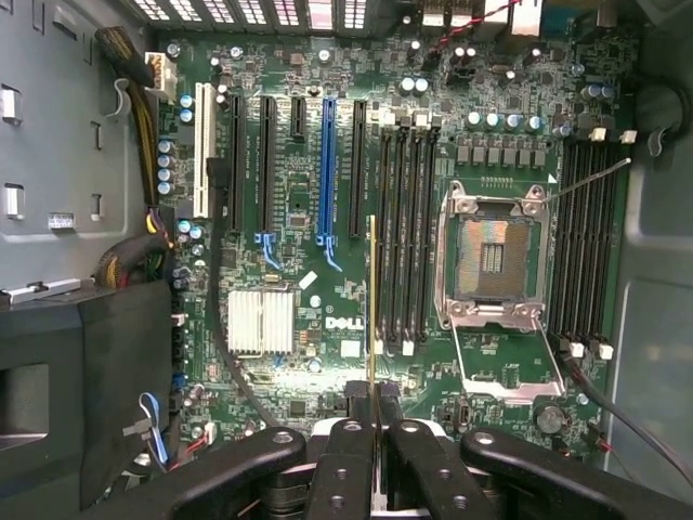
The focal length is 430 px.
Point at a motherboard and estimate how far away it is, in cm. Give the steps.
Pixel: (407, 148)
Opposite edges: (177, 225), (618, 242)
Size in pixels = √((618 − 177)² + (242 − 225)²) = 441 px
Physical size ≈ 30.3 cm
Distance from the camera = focal length × physical size ÷ size in pixels = 430 × 30.3 ÷ 441 = 29.5 cm
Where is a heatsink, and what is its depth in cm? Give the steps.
Pixel: (261, 314)
Opposite edges: (260, 290), (260, 355)
Size in pixels = 355 − 290 = 65 px
Physical size ≈ 4.5 cm
Distance from the camera = focal length × physical size ÷ size in pixels = 430 × 4.5 ÷ 65 = 29.8 cm
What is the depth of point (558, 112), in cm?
28.6
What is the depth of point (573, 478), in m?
0.084
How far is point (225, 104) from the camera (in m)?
0.279
